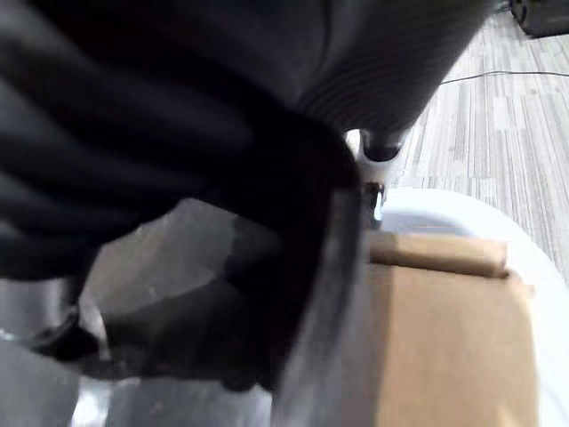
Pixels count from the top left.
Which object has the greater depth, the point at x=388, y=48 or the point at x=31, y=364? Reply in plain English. Given the point at x=388, y=48 and the point at x=31, y=364, the farther one from the lens is the point at x=31, y=364.
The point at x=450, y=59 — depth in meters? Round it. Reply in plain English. The point at x=450, y=59 has a depth from the camera of 0.07 metres.
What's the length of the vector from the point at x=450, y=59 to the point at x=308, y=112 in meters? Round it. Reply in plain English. The Euclidean distance from the point at x=450, y=59 to the point at x=308, y=112 measures 0.04 metres.
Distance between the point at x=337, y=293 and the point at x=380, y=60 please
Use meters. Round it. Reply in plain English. A straight line from the point at x=337, y=293 to the point at x=380, y=60 would be 0.06 metres long.
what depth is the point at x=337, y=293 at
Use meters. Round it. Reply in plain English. Relative to the camera, the point at x=337, y=293 sits at a depth of 0.07 metres.
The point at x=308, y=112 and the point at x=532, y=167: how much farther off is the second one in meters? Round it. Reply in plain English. The depth of the point at x=532, y=167 exceeds that of the point at x=308, y=112 by 0.58 metres.
